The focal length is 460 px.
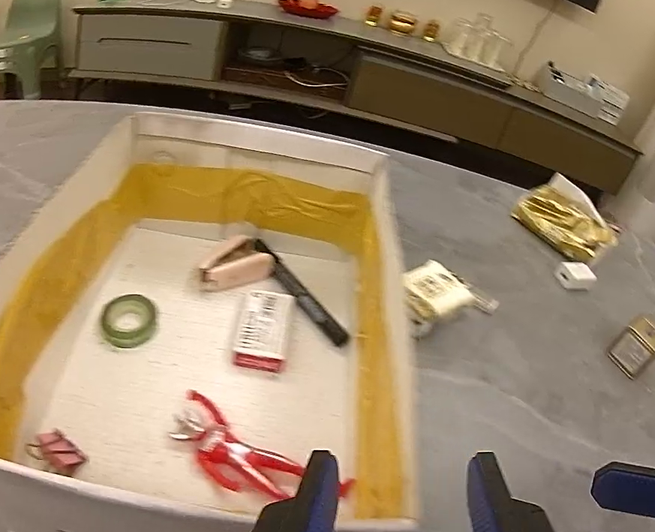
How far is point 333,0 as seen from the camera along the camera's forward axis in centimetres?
166.3

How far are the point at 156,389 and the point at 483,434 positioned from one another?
0.812ft

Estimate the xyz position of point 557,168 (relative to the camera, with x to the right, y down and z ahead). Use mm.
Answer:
(882, -416, 1638)

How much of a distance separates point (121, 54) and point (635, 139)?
2.123 meters

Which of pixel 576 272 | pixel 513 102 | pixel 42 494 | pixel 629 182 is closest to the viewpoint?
pixel 42 494

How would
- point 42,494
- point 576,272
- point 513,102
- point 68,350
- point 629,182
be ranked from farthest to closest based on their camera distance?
point 629,182
point 513,102
point 576,272
point 68,350
point 42,494

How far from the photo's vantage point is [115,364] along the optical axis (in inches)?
12.24

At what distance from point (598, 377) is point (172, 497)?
1.324 ft

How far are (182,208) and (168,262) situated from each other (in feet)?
0.170

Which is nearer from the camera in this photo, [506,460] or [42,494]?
[42,494]

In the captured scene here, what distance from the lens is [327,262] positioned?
17.35 inches

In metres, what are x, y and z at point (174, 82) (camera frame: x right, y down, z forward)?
(-0.592, -0.703, 1.592)

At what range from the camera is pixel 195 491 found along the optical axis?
251 mm

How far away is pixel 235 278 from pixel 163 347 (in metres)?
0.088

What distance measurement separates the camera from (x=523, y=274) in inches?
19.99

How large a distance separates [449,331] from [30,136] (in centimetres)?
62.7

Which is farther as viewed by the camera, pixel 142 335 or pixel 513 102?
pixel 513 102

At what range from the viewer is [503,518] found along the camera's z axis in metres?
0.078

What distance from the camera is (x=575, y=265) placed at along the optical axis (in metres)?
0.516

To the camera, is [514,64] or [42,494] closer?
[42,494]

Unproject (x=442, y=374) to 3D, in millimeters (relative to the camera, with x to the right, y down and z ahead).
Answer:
(94, 89, 365)

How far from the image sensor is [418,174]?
2.112ft

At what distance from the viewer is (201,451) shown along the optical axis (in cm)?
26.2
